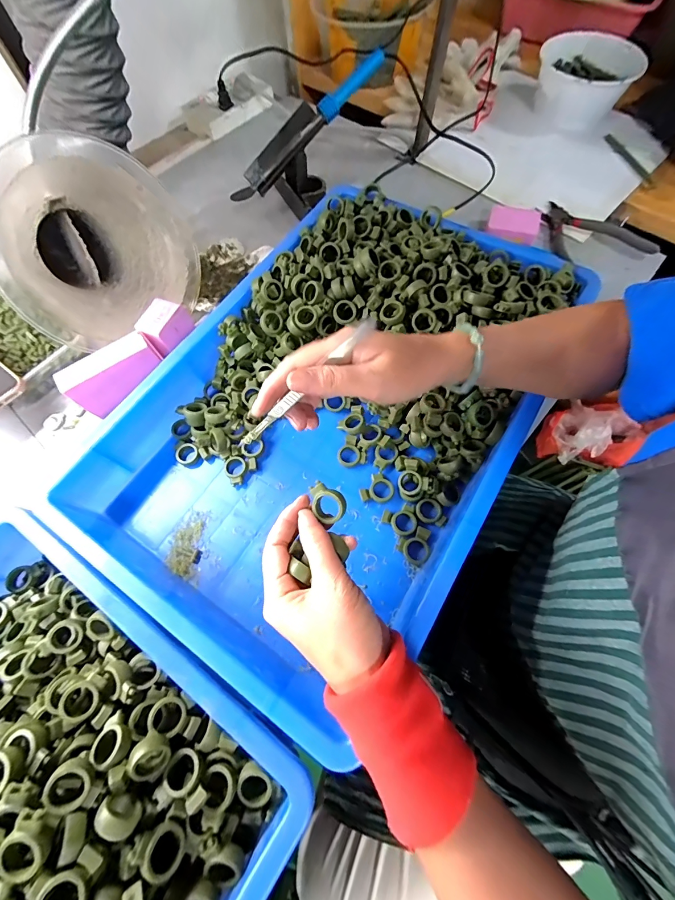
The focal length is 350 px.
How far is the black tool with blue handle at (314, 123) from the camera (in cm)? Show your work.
Endpoints: (376, 50), (237, 201)
True span ≈ 31.1 cm
Span in the image = √((376 - 237)² + (201 - 50)²) = 205 px
Distance = focal length · true span / span in the image = 350 · 31.1 / 205 = 53.1 cm
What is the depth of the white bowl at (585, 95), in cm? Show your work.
Endpoints: (539, 70), (646, 70)
True span ≈ 19.7 cm
Span in the image = 646 - 539 = 107 px
Distance = focal length · true span / span in the image = 350 · 19.7 / 107 = 64.4 cm
